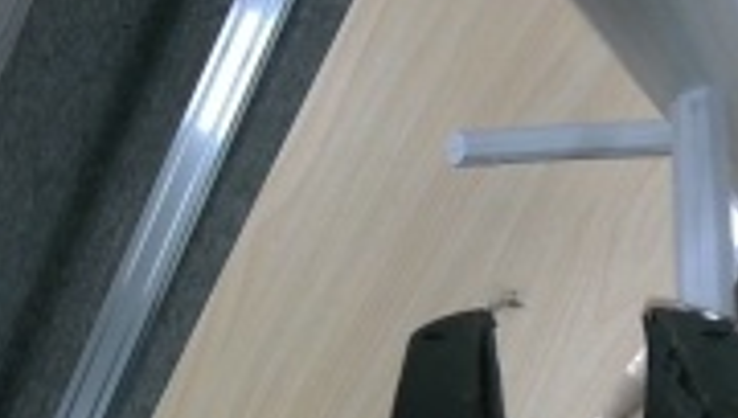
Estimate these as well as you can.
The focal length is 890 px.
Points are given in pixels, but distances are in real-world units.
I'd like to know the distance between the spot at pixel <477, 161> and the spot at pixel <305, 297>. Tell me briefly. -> Close to 21.6 centimeters.
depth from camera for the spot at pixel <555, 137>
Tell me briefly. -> Looks like 18.3 centimeters.
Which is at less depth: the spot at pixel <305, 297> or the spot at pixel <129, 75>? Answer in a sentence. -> The spot at pixel <305, 297> is closer to the camera.
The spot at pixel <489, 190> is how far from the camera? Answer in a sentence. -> Its depth is about 35.5 centimeters.
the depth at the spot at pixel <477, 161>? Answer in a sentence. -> The spot at pixel <477, 161> sits about 18.5 centimeters away.
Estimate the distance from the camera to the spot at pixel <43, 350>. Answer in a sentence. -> I'd say 126.7 centimeters.
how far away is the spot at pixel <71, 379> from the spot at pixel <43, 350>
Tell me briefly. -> Roughly 6.5 centimeters in a straight line.
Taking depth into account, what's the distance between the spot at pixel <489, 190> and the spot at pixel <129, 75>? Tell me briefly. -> Around 99.7 centimeters.
